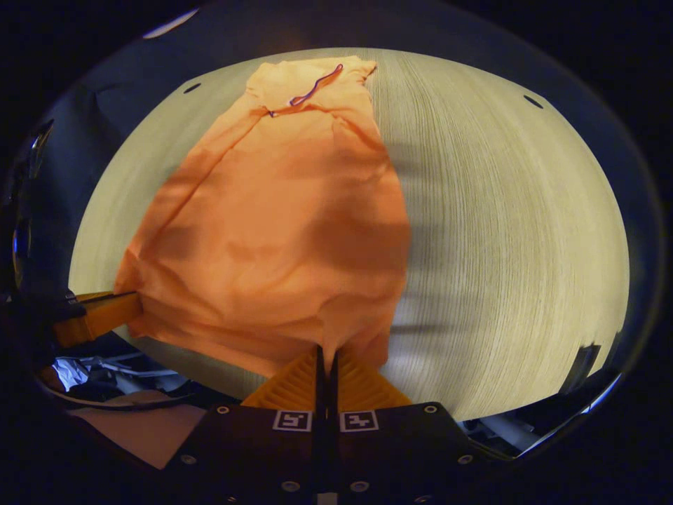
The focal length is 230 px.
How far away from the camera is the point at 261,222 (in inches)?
6.96

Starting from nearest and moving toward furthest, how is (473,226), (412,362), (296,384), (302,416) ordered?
(302,416) < (296,384) < (412,362) < (473,226)

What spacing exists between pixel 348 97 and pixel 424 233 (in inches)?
7.77

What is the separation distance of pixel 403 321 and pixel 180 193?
24.9 cm

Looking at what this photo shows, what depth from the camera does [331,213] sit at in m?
0.168

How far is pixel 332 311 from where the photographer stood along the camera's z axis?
0.490ft

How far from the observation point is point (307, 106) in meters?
0.203

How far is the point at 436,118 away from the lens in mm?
205

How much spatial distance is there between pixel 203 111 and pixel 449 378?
1.717 feet

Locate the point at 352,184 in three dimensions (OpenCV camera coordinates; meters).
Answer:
(0.014, -0.062, 0.173)

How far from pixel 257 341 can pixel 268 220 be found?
0.111 meters

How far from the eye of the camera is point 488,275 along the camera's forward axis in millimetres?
154

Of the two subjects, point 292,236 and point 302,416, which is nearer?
point 302,416

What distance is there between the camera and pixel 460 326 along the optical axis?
14.8 cm

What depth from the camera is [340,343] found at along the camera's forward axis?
5.45 inches

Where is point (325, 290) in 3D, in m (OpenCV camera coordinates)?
(-0.007, 0.030, 0.155)

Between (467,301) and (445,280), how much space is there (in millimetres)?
28

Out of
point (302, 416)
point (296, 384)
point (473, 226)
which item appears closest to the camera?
point (302, 416)

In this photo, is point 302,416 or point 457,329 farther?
point 457,329

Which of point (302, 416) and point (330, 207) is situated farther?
point (330, 207)

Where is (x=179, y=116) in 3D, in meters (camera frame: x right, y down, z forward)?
(-0.302, -0.310, 0.278)

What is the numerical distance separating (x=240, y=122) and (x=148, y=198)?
6.68 inches

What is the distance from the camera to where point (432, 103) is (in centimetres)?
21.5
